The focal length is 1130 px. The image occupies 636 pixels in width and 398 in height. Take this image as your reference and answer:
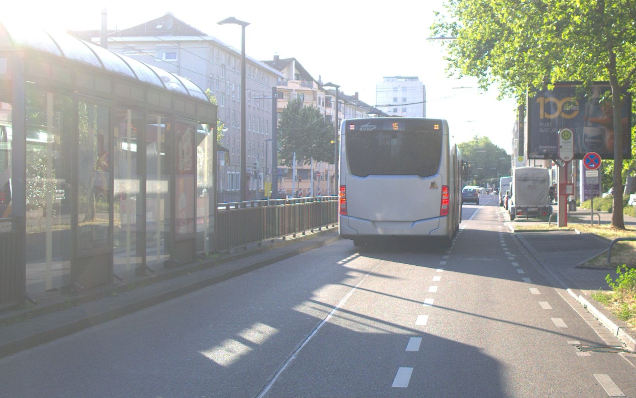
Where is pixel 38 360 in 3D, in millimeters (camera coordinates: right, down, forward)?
(-2341, 1382, 9575)

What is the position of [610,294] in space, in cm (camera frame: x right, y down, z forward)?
(405, 136, 1559)

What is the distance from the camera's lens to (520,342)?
1131 centimetres

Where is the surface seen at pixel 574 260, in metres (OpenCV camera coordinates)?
(5.38, 1.36, 23.62)

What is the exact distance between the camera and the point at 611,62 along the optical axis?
1703 inches

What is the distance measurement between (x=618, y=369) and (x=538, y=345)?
4.73 feet

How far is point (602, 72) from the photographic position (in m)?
37.6

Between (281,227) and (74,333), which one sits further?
(281,227)

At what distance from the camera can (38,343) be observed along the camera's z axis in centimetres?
1006

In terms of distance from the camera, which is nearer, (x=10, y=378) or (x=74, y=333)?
(x=10, y=378)

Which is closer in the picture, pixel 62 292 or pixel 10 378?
pixel 10 378

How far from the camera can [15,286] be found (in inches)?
436

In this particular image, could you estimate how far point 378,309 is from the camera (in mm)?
14098

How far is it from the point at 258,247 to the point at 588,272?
6516 millimetres

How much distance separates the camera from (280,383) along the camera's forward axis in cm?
869

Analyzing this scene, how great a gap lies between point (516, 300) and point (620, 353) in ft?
15.8

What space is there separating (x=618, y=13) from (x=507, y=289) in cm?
2437

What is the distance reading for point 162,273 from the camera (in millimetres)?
15829

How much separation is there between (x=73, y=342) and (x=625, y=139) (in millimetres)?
29841

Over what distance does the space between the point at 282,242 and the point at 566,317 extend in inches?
472

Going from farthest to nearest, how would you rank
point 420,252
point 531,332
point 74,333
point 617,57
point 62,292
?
1. point 617,57
2. point 420,252
3. point 62,292
4. point 531,332
5. point 74,333

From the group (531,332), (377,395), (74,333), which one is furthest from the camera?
(531,332)

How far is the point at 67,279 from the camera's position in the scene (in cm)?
1483
